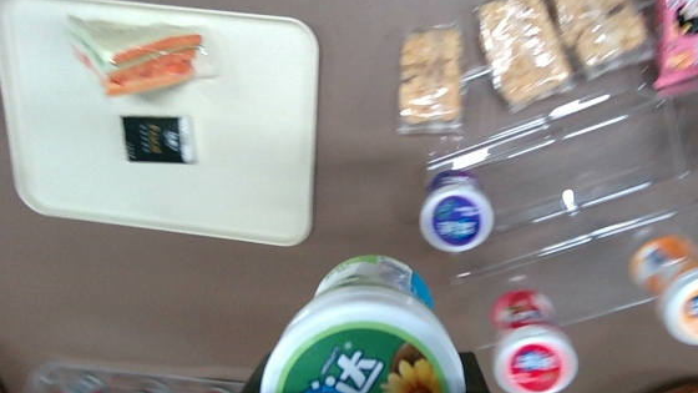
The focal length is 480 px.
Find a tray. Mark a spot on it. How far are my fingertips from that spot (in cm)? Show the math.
Where the fingertips would meet: at (374, 370), depth ≈ 15.5 cm
Tray: at (247, 186), depth ≈ 58.5 cm
Ahead = object depth − fingertip depth = 58.5 − 15.5 = 43.0 cm
Right of the fingertips ≈ -18.2 cm
Down from the fingertips ≈ -7.6 cm
Straight-line distance = √(ahead² + right² + down²) = √(43.0² + (-18.2)² + (-7.6)²) = 47.3 cm
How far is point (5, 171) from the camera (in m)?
0.61
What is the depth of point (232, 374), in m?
0.67
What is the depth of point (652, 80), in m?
0.51
